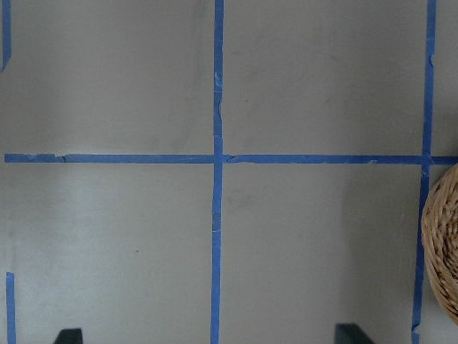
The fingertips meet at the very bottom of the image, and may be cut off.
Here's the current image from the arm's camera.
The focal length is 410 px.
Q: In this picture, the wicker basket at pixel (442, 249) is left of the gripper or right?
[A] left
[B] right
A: B
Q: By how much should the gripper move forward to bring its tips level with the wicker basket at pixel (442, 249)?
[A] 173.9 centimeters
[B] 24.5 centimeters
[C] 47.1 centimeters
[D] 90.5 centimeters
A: B
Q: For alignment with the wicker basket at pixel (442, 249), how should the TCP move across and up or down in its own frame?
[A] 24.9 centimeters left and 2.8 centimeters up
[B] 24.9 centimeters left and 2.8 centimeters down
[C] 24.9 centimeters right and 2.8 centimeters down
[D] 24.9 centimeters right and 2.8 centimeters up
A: C
